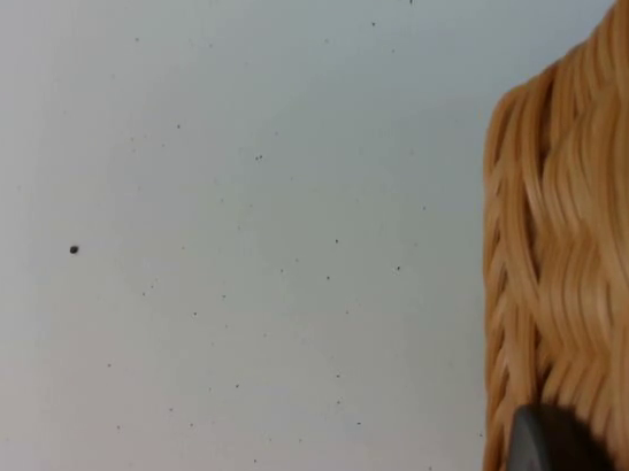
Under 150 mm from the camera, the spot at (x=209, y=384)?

no

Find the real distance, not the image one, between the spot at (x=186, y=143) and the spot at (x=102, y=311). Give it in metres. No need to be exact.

Around 0.06 m, point to point.

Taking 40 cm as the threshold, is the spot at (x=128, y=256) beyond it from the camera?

no

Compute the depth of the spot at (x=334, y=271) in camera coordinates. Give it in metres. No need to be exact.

The camera is 0.22 m from the spot at (x=334, y=271).

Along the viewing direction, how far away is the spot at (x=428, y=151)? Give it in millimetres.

Estimated at 228 mm.

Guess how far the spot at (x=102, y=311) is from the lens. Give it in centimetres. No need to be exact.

The spot at (x=102, y=311) sits about 21 cm away.

